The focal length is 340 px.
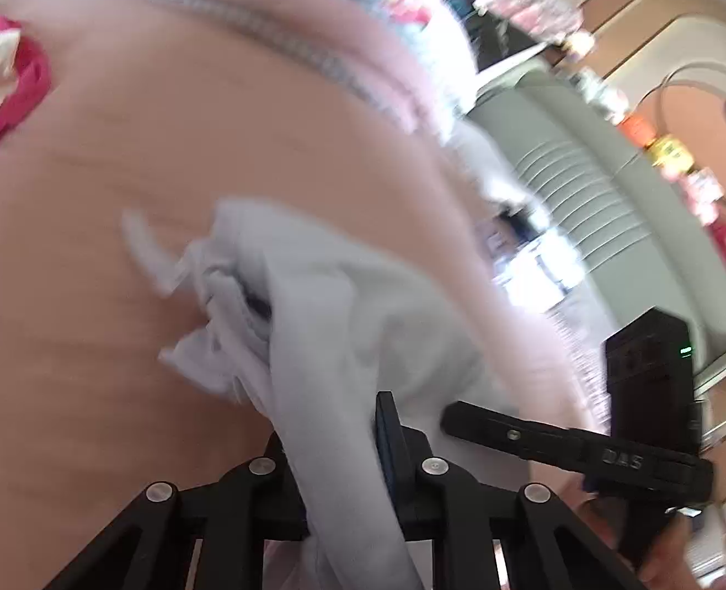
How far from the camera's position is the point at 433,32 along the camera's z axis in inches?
24.52

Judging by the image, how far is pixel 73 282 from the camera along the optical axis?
0.13 meters

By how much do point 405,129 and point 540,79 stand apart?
1.08 m

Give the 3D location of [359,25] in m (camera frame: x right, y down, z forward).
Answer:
(0.002, -0.578, 0.561)

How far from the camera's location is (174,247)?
7.33 inches

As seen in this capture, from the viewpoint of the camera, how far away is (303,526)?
6.4 centimetres

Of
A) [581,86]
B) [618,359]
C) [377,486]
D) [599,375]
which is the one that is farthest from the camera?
[581,86]

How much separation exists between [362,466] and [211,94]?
0.41 meters

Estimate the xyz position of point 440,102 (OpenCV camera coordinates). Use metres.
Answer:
(0.196, -0.478, 0.735)

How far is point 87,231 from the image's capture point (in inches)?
5.83

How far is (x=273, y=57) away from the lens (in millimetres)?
539

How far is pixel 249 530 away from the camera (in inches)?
2.12

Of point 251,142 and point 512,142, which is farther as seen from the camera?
point 512,142

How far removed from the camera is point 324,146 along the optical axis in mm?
414

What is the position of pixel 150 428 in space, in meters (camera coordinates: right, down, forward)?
(-0.095, 0.059, 0.123)

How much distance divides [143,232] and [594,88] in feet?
5.54

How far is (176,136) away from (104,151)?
0.07 m

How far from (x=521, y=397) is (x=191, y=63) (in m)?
0.61

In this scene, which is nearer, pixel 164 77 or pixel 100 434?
pixel 100 434

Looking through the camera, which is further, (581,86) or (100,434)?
(581,86)

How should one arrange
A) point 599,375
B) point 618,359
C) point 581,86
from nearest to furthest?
point 618,359
point 599,375
point 581,86

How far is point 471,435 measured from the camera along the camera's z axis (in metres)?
0.14

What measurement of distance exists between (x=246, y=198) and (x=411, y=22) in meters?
0.69
